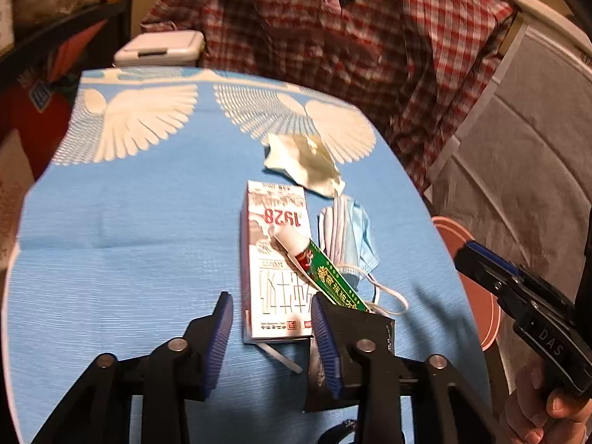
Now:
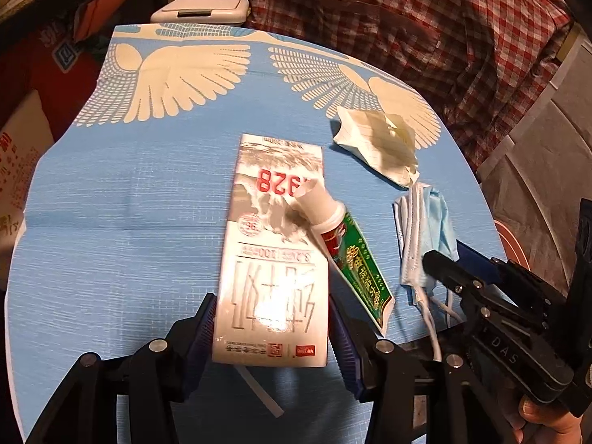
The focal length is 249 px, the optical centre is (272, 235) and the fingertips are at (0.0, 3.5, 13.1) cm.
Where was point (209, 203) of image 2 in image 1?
[163, 223]
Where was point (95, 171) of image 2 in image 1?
[73, 203]
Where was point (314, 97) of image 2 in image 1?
[251, 128]
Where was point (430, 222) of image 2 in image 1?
[354, 229]
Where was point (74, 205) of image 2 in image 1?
[59, 230]
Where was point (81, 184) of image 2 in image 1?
[63, 214]
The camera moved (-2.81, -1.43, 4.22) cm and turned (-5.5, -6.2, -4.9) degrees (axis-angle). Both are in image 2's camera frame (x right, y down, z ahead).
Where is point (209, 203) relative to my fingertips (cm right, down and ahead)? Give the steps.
Match in image 1: (163, 223)
Lens distortion: too large to triangulate
Estimated depth ≈ 15.6 cm
Right of the camera ≈ -4.1 cm
Down from the camera ≈ -2.1 cm
From the fingertips = (right, down, depth) − fingertips = (-4.1, -2.1, 15.6) − (0.0, 3.5, 13.1) = (-4.1, -5.6, 2.5) cm
Is that point where the fingertips would close? no
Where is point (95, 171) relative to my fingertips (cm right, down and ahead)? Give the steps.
Match in image 1: (73, 203)
Lens distortion: too large to triangulate
Estimated depth ≈ 14.4 cm
Right of the camera ≈ -13.0 cm
Down from the camera ≈ -4.7 cm
From the fingertips = (right, down, depth) − fingertips = (-13.0, -4.7, 14.4) − (0.0, 3.5, 13.1) = (-13.0, -8.2, 1.3) cm
Is that point where the fingertips would close? no
